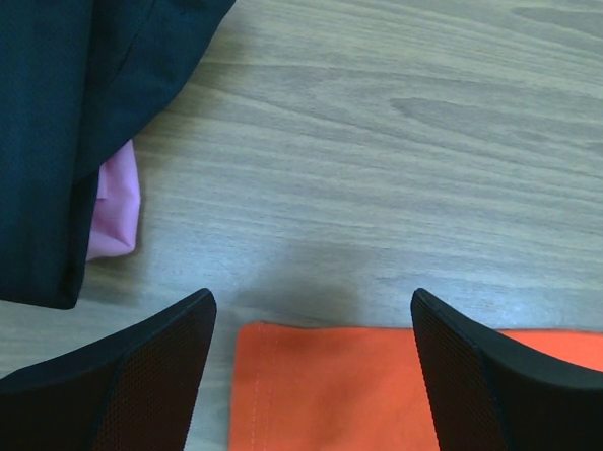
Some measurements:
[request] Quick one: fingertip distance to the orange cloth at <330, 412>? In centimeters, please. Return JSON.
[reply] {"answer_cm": 7.6}
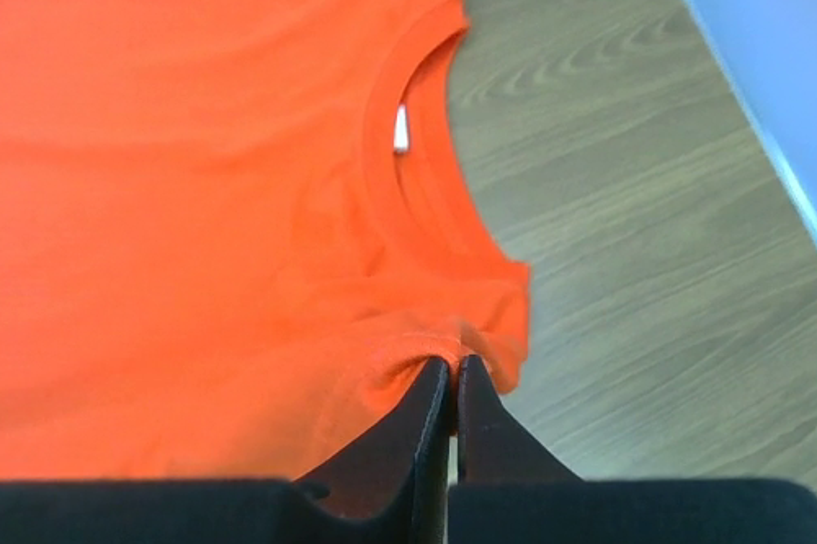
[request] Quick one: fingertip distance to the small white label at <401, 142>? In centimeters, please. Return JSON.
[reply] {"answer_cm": 28.6}
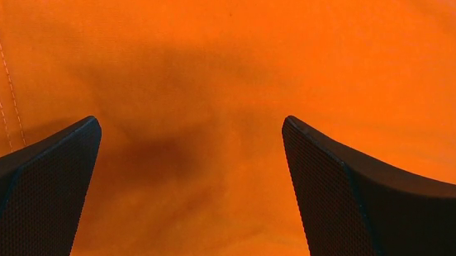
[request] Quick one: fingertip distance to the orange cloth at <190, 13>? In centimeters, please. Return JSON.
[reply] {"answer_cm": 6.8}
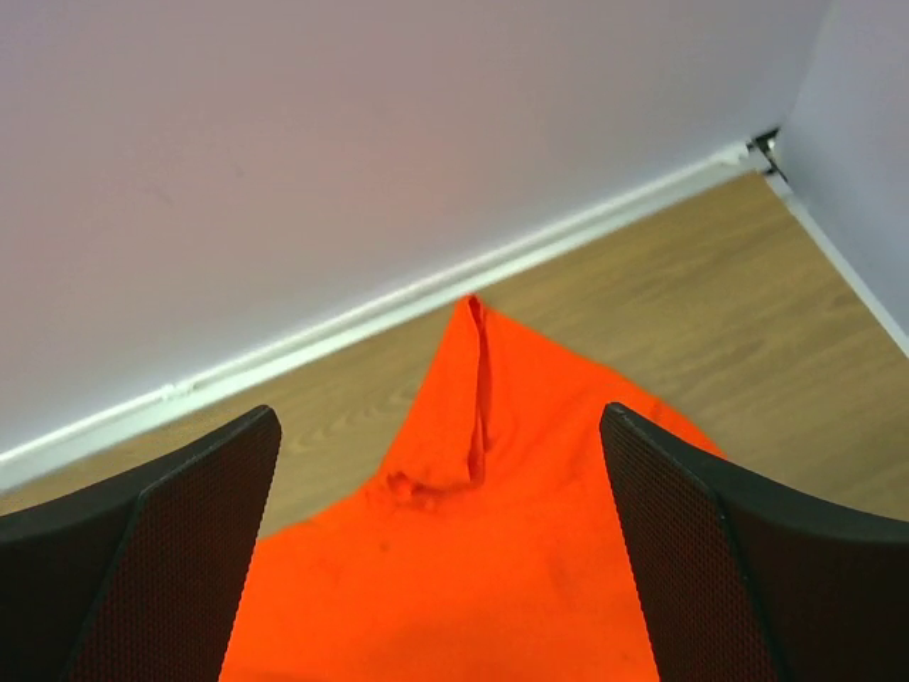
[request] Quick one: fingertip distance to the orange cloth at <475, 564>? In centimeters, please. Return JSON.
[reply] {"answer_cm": 24.7}
